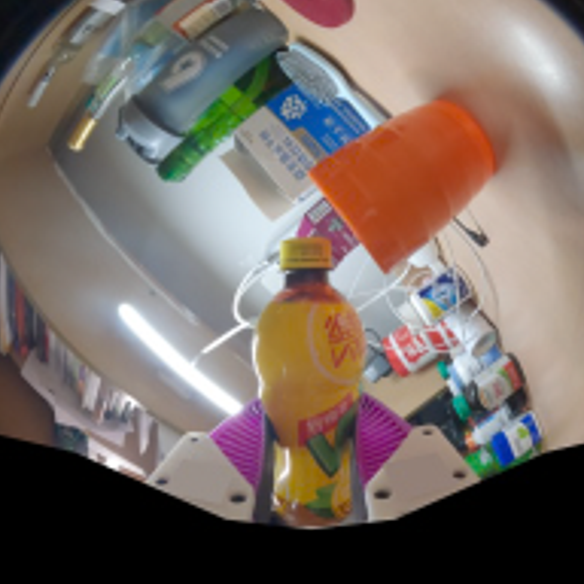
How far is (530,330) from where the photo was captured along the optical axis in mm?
177

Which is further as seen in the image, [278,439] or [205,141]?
[205,141]

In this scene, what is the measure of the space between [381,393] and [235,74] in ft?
2.12

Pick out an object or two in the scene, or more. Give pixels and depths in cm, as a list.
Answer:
- orange cup [415,174]: 10.4 cm
- bottle [311,381]: 10.1 cm

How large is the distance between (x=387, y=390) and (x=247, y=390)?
1.026ft

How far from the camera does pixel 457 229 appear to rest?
0.785 ft

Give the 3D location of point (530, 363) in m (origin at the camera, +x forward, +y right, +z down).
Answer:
(0.206, 0.280, 0.088)

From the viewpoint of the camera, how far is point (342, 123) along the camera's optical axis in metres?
0.26

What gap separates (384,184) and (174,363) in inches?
15.03

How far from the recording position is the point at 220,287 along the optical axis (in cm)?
64.7

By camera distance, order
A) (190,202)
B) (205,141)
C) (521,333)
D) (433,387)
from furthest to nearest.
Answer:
(190,202)
(433,387)
(205,141)
(521,333)

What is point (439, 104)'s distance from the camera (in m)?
0.10

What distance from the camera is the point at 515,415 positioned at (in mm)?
263

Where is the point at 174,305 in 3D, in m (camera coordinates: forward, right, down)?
(0.531, -0.252, 0.030)

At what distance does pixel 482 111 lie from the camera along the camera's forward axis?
0.274 ft

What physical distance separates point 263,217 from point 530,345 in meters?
0.54

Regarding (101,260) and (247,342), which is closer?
(101,260)

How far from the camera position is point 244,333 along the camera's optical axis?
70.8cm
